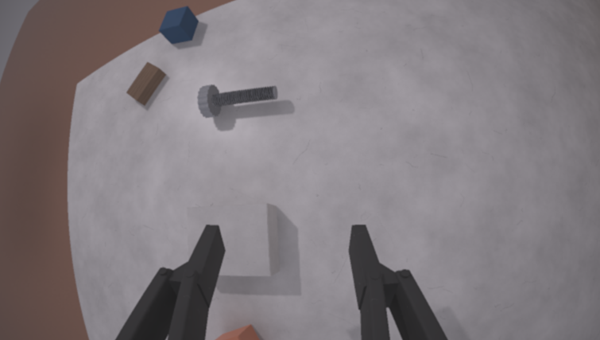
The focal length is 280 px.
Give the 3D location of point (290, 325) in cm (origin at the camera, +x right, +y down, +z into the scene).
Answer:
(-1.1, 16.1, 25.6)

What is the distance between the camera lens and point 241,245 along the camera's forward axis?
0.810ft

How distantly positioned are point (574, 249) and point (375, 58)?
352 mm

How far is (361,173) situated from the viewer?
0.909ft

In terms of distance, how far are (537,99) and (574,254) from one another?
0.20 meters

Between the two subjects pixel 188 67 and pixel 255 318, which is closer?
pixel 255 318

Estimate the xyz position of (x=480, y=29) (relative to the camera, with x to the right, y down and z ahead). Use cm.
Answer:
(24.5, -19.6, 28.7)

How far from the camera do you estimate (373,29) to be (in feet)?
1.02

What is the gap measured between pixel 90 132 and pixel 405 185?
1.556 ft

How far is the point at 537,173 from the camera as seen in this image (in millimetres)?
239

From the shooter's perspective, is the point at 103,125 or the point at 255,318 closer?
the point at 255,318

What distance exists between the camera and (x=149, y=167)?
0.32 meters

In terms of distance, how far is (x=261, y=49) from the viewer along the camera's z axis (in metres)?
0.33

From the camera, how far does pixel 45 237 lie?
1.44 metres

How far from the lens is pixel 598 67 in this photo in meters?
0.24

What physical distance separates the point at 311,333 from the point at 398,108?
257 mm

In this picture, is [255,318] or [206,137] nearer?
[255,318]
